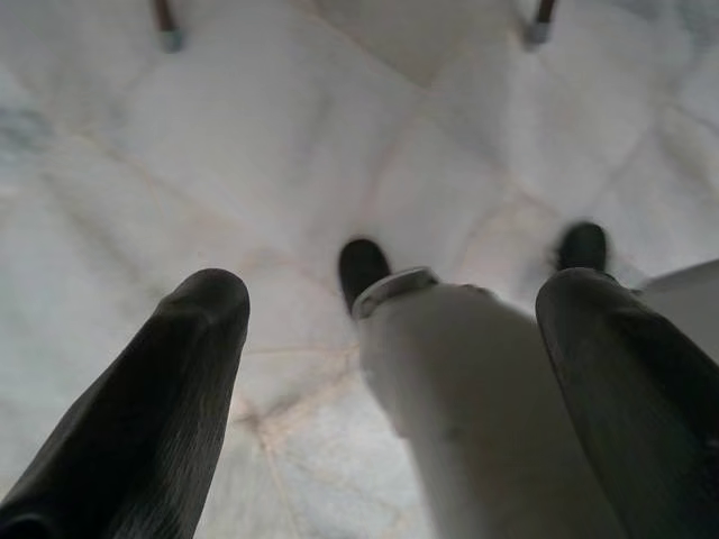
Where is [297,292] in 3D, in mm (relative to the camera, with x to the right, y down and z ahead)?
(-85, 31, 602)

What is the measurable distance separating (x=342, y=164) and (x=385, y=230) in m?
0.102

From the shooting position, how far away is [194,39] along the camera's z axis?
567 mm

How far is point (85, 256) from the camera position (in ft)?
1.959

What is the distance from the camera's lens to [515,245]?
0.601 metres

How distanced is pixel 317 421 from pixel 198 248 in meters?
0.279

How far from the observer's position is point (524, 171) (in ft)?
1.940

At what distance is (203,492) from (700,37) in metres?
0.758

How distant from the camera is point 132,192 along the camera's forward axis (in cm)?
58.8

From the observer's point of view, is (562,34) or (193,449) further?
(562,34)

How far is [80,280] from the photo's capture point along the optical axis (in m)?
0.601

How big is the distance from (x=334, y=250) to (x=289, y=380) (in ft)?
0.601

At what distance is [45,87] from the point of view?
0.573m

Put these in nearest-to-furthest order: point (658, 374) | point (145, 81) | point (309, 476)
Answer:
point (658, 374), point (145, 81), point (309, 476)

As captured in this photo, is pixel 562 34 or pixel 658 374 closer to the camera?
pixel 658 374

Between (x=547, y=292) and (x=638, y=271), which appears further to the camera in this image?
(x=638, y=271)

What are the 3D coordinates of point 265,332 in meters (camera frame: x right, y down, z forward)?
(-0.127, 0.085, 0.606)

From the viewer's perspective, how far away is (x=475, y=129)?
0.585 metres

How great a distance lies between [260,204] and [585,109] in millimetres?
438

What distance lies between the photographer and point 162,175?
1.921 feet

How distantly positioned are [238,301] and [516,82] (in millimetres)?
587

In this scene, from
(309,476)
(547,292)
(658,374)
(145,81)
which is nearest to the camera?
(658,374)

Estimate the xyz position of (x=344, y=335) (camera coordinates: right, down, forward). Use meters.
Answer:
(-0.023, 0.088, 0.607)
